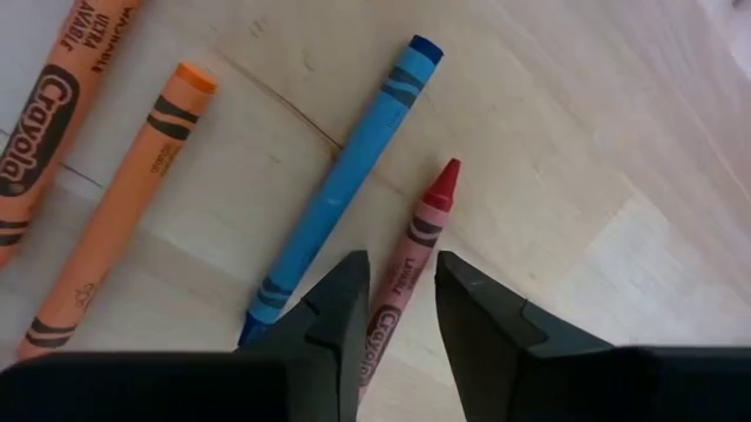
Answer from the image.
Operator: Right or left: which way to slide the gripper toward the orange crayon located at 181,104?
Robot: left
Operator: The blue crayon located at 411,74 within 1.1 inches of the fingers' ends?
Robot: Nope.
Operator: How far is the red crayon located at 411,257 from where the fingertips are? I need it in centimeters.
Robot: 0.7
